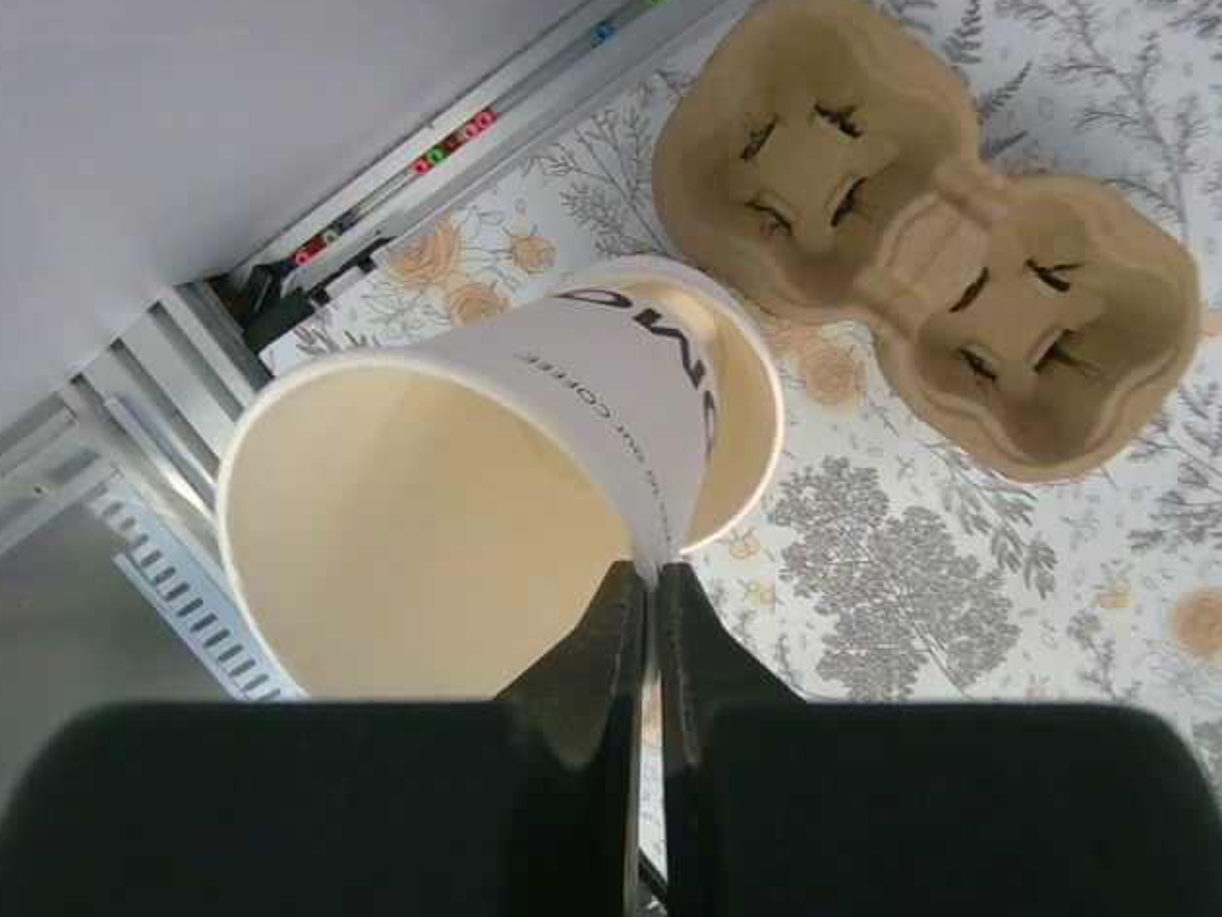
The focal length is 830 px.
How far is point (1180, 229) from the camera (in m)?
0.373
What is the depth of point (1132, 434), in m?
0.322
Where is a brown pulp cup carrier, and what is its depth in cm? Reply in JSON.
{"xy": [1018, 287], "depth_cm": 34.7}
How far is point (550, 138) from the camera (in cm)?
38.7
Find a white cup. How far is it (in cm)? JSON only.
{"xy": [470, 463], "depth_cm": 20.3}
